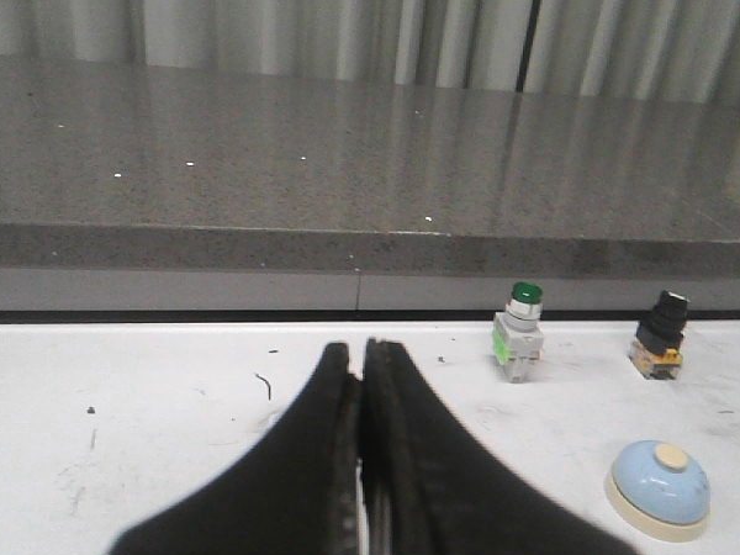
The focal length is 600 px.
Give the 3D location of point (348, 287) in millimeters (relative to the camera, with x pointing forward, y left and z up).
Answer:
(574, 20, -10)

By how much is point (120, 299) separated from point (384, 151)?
1.194 ft

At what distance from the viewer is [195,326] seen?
1.792 feet

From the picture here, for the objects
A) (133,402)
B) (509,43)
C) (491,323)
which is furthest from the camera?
(509,43)

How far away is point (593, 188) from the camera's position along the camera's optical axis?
0.69 meters

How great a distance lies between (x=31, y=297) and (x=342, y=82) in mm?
727

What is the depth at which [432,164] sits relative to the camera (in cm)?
71.7

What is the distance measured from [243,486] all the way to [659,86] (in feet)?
4.53

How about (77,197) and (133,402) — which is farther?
(77,197)

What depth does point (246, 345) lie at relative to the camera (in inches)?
20.80

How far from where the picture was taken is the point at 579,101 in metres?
1.13

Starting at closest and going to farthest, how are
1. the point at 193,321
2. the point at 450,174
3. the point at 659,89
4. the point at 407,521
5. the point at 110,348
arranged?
1. the point at 407,521
2. the point at 110,348
3. the point at 193,321
4. the point at 450,174
5. the point at 659,89

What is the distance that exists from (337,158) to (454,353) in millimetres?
282

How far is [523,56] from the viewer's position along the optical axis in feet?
3.81

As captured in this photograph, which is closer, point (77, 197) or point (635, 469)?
point (635, 469)

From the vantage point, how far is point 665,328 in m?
0.52

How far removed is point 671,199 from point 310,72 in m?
0.70

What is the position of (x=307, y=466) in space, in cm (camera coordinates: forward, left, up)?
(7.6, 0.8, -2.3)

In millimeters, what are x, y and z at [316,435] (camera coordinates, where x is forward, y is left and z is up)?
(85, 7, -22)

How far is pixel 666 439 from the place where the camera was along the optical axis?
1.556 feet

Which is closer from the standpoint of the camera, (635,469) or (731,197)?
(635,469)

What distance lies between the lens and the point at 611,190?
0.69 metres

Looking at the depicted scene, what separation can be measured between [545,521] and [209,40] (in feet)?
3.77
